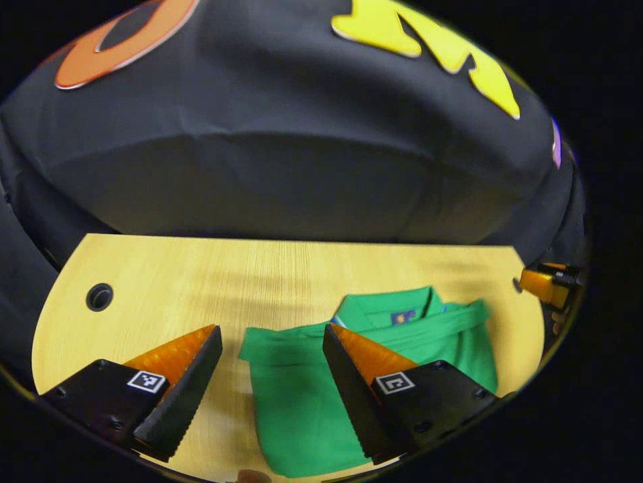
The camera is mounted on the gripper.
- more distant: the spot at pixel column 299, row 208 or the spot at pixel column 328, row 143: The spot at pixel column 299, row 208
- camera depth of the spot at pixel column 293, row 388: 0.174 meters
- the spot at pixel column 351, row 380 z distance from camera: 0.087 meters
